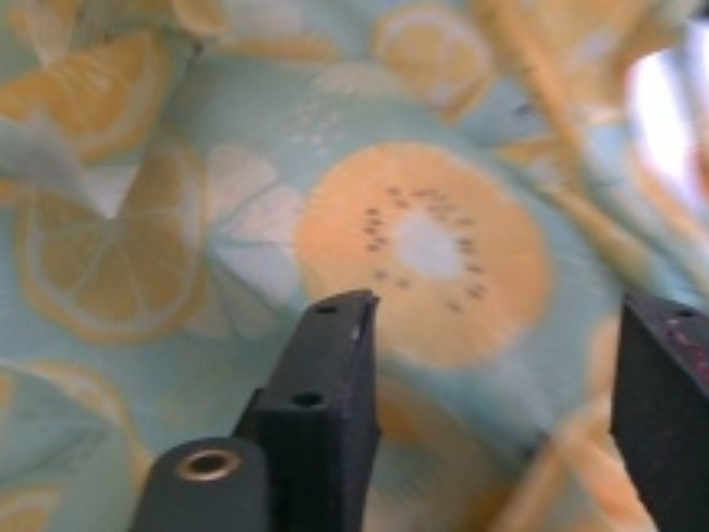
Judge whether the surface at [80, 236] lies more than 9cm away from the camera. Yes
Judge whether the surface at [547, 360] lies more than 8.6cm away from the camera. Yes
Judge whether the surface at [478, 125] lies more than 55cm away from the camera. No
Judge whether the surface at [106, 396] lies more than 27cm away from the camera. No
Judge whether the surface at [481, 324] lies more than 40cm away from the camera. No
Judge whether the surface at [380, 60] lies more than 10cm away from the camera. Yes
